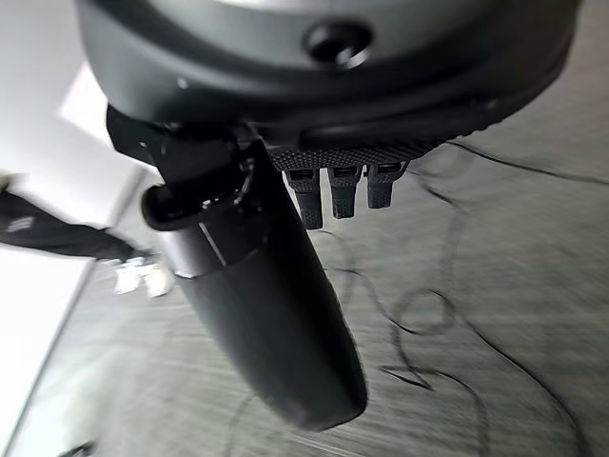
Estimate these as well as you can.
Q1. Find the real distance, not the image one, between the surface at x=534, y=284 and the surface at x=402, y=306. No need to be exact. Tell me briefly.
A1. Somewhere around 26 cm.

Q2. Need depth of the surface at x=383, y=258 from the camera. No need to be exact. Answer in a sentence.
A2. The camera is 80 cm from the surface at x=383, y=258.

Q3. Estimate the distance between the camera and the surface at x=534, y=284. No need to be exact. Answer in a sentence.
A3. Its depth is about 55 cm.

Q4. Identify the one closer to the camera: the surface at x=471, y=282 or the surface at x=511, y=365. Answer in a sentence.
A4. The closer one is the surface at x=511, y=365.

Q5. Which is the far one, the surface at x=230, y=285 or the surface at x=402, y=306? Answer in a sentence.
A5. The farther one is the surface at x=402, y=306.

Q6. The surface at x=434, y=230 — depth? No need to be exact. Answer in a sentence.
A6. It's 73 cm away.

